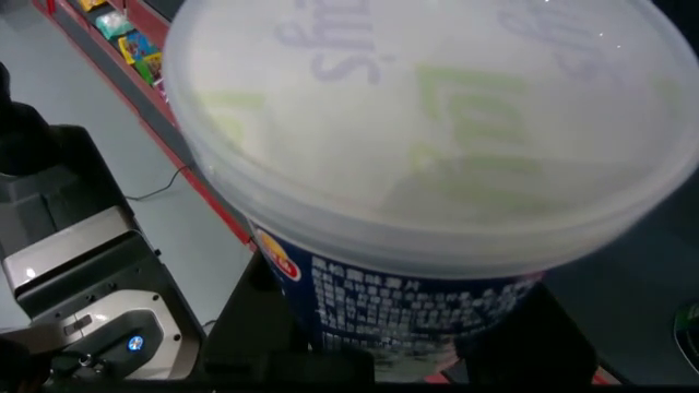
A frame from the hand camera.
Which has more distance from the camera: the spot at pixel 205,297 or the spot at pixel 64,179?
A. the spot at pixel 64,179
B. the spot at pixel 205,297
B
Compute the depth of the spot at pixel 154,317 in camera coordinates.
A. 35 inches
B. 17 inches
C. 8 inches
B
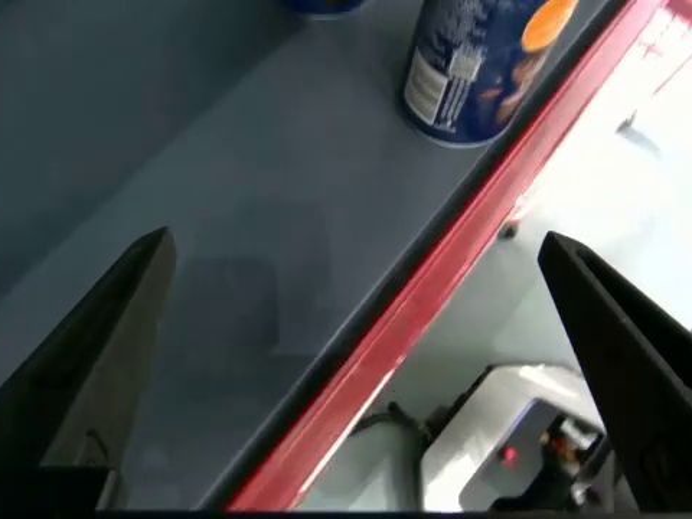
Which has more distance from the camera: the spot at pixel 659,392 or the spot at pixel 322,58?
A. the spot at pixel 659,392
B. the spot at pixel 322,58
B
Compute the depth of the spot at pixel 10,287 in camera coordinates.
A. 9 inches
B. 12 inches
A
